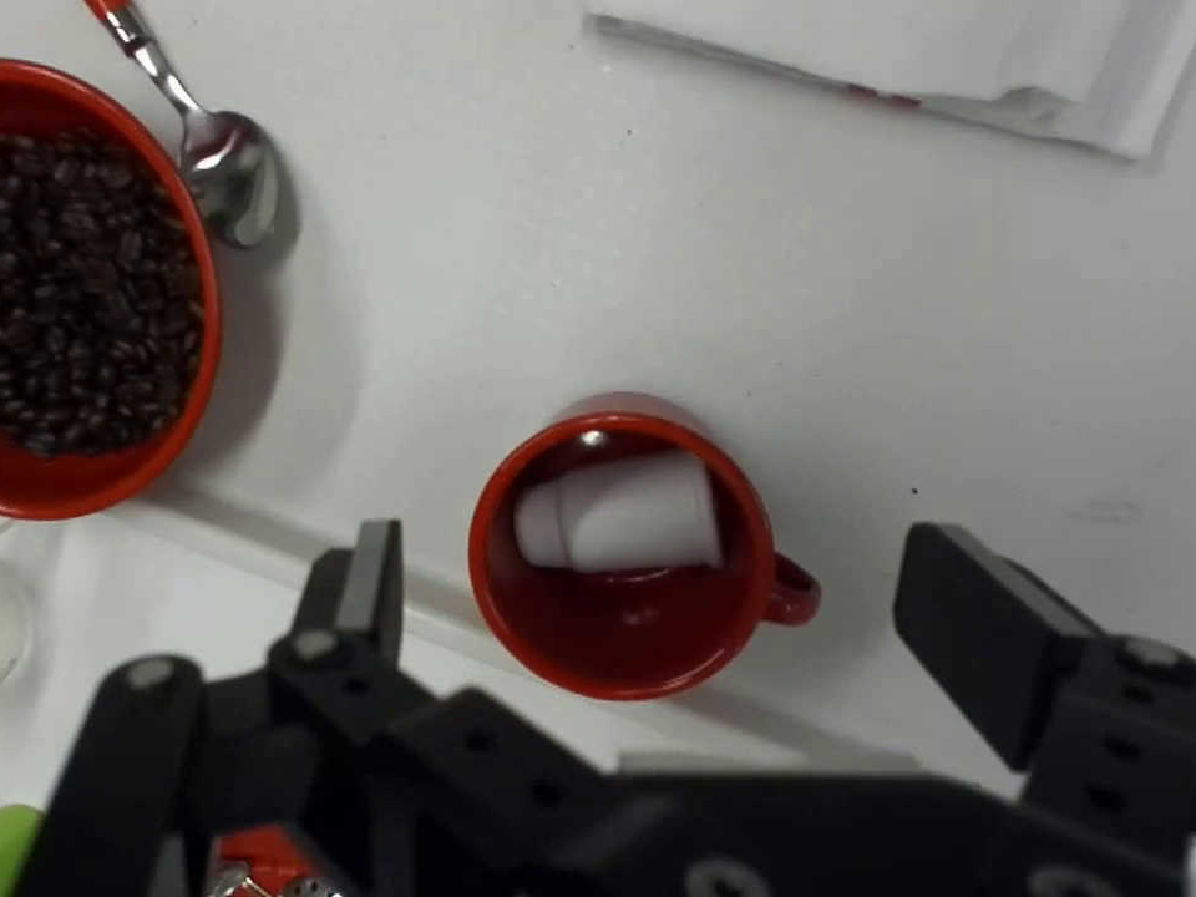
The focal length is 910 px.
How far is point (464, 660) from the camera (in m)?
0.383
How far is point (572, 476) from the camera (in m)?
0.332
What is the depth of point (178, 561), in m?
0.403
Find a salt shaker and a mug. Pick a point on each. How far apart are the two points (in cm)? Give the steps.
Salt shaker: at (633, 513), depth ≈ 31.8 cm
Mug: at (637, 637), depth ≈ 33.2 cm
Difference in the image plane ≈ 4.6 cm
Depth difference = 33.2 - 31.8 = 1.4 cm
Straight-line distance = √(difference in the image plane² + depth difference²) = √(4.6² + 1.4²) = 4.8 cm
